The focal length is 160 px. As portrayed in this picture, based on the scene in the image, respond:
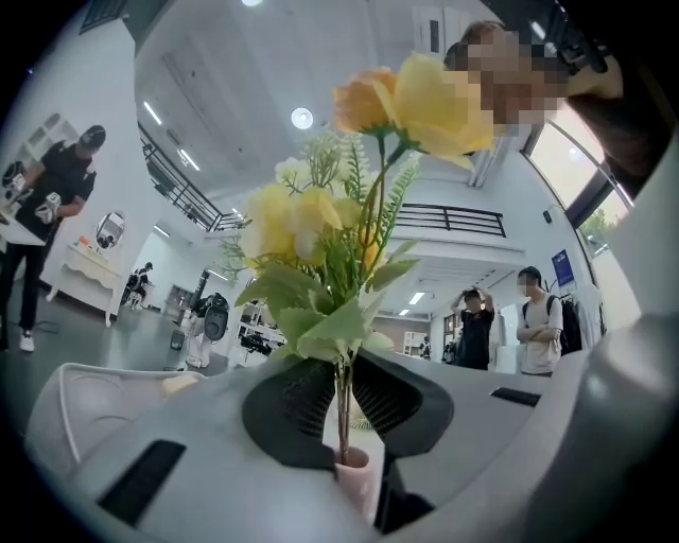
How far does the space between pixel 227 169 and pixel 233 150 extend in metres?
0.818

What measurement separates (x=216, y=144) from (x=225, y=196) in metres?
1.811

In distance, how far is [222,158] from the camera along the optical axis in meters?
3.716

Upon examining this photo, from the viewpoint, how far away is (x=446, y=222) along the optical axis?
2.512m

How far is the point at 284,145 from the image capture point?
362.3cm

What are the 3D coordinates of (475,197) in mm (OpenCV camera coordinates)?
(2997, -1649, 2792)

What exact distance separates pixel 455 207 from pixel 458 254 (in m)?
1.163

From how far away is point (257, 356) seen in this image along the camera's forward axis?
7.614ft

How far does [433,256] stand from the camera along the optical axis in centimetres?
218.6

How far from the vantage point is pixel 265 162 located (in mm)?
4062

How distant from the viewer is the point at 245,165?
4.092m

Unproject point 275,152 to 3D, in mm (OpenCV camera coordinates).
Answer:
(-1897, -3406, 3773)

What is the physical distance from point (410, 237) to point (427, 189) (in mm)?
1855

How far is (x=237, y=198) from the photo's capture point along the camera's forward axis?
4.800 metres

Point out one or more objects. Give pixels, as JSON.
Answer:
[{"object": "thin green stems", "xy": [343, 408]}, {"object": "blooms", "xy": [408, 101]}]
